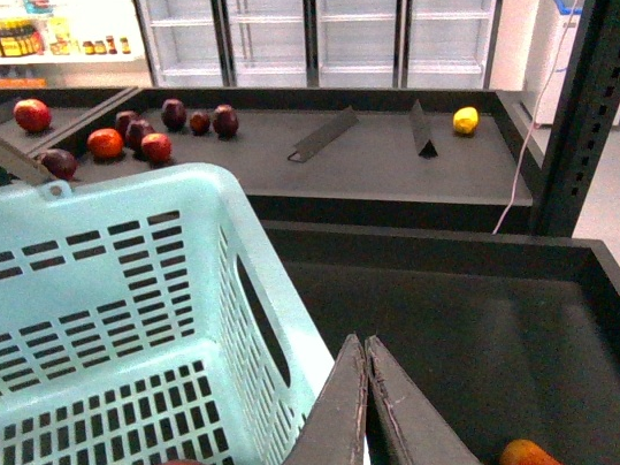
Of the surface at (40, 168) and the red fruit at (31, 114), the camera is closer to the surface at (40, 168).
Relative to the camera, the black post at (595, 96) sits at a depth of 25.0 inches.
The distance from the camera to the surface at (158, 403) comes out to 16.4 inches.
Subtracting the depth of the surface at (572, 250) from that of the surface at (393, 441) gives -26.1 inches.
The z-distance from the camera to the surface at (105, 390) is 16.6 inches.
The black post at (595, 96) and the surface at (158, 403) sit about 26.7 inches from each other.
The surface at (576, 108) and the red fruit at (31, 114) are 61.0 inches apart.
